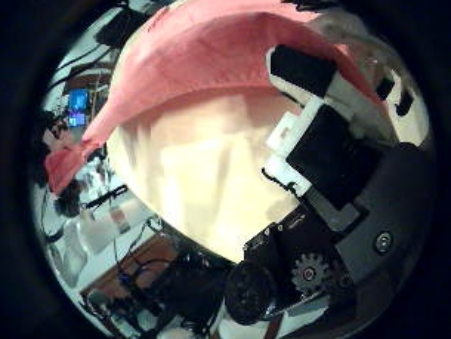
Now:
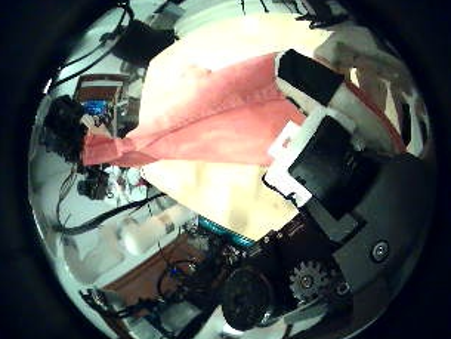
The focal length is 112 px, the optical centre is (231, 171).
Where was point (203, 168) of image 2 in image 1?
[145, 148]
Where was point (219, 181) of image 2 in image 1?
[162, 167]
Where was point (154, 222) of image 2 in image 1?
[107, 220]
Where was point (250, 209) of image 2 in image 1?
[205, 213]
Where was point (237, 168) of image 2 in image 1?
[179, 143]
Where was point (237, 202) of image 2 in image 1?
[186, 200]
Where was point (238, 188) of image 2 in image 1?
[185, 179]
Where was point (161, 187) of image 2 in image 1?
[121, 177]
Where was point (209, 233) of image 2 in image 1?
[174, 233]
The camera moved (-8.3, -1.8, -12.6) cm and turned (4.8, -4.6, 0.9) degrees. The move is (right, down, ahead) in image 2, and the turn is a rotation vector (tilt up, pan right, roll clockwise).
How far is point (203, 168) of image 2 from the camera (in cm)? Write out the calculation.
Match in image 1: (145, 148)
Lens distortion: too large to triangulate
Estimated depth ~ 35.0 cm
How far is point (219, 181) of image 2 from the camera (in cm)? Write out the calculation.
Match in image 1: (162, 167)
Lens distortion: too large to triangulate
Estimated depth ~ 33.3 cm
